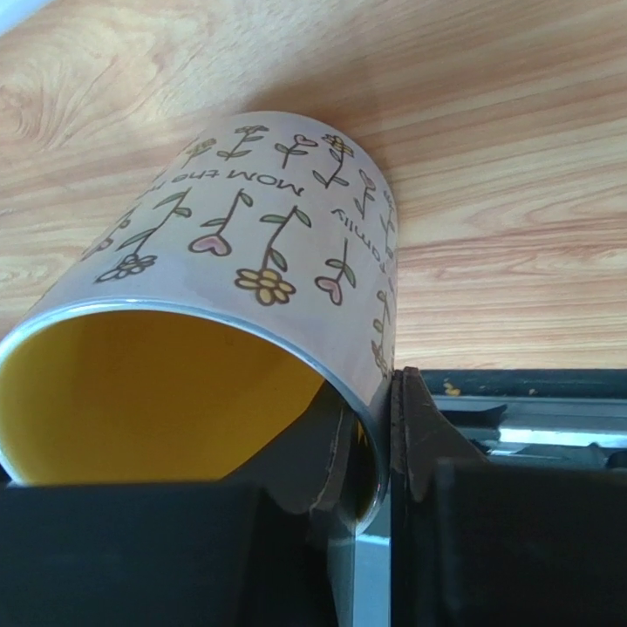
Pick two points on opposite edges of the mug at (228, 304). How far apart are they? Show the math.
Actual size ≈ 7.6 cm
Edges: (49, 290), (394, 317)
Apparent size = √((394 − 49)² + (317 − 290)²) = 346 px
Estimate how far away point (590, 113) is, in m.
0.166
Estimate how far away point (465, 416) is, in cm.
28.6
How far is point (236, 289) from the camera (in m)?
0.107
